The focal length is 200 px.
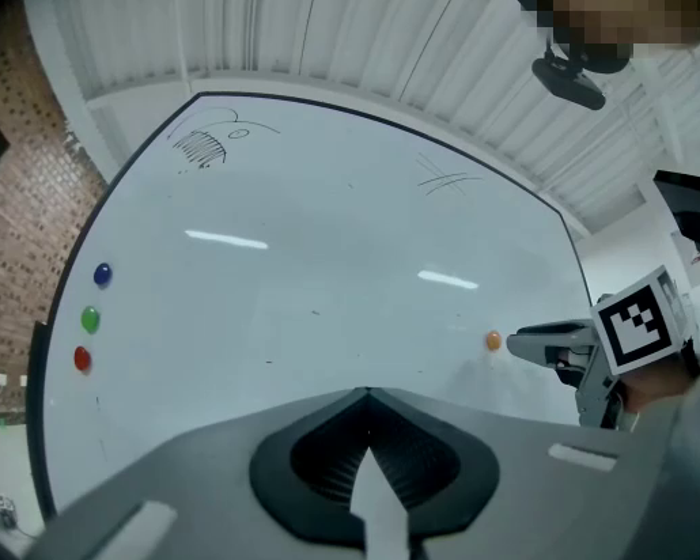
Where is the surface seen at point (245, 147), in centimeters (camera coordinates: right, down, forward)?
(-17.5, -21.9, 29.3)

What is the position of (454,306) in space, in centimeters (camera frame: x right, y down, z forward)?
(14.5, 3.6, 26.2)

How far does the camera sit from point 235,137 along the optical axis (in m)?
0.298

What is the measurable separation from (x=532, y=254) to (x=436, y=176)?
282mm

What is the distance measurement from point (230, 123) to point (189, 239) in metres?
0.266

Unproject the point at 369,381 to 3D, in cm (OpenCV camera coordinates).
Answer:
(1.9, 10.8, 20.2)

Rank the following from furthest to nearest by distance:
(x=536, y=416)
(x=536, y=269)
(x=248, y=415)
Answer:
1. (x=536, y=269)
2. (x=536, y=416)
3. (x=248, y=415)

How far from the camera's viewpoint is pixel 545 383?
0.807ft

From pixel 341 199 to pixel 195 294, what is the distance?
0.734 feet

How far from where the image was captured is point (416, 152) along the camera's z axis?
39.0 centimetres

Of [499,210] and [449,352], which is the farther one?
[499,210]

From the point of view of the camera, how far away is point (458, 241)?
0.314m

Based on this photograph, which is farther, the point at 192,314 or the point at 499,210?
the point at 499,210

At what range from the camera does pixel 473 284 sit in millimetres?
285

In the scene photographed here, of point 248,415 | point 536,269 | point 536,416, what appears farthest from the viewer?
point 536,269

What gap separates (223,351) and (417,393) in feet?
0.701

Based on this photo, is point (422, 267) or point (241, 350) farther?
point (422, 267)

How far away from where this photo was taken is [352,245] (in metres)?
0.263

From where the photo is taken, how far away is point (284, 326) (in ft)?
0.677

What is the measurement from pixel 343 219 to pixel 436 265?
0.489ft

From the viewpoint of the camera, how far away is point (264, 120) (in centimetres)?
33.1

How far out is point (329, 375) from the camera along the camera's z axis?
0.645ft

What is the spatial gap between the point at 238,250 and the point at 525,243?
55.0cm
